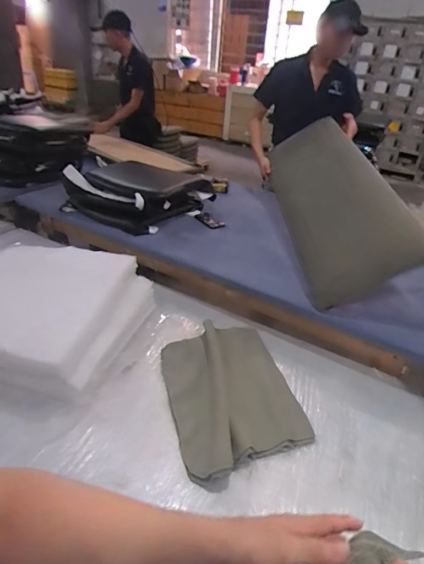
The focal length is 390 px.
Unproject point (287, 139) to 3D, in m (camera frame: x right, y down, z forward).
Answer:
(0.399, -0.750, 2.063)

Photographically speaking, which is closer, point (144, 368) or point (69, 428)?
point (69, 428)

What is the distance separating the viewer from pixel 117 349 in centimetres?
119.5

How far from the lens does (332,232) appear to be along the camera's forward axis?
1.489 m

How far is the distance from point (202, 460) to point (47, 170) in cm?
162.8

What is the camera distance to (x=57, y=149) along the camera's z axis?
190.4 cm

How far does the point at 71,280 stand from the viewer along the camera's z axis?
55.23 inches

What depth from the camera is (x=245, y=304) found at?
4.811 ft

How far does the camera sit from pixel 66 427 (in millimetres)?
981

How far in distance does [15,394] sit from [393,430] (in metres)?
1.016

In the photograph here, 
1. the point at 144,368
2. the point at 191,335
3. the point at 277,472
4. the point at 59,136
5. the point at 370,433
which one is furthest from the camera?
the point at 59,136

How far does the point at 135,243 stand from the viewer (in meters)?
1.656

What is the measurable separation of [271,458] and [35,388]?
2.094 ft

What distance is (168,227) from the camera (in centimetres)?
167.2

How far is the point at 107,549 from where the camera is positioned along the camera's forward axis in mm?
386

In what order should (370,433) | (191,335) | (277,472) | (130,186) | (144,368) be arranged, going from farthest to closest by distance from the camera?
(130,186) > (191,335) > (144,368) > (370,433) > (277,472)

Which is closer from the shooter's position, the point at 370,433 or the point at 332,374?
the point at 370,433

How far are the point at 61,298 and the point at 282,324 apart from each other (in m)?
0.777

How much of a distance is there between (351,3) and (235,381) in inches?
64.29

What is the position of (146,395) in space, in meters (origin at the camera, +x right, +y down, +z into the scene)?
(-0.183, 0.319, 1.099)

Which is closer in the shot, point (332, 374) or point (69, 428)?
point (69, 428)

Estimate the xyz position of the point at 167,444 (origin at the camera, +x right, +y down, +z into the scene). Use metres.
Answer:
(-0.111, 0.402, 0.964)

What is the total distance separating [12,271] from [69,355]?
47.9 centimetres
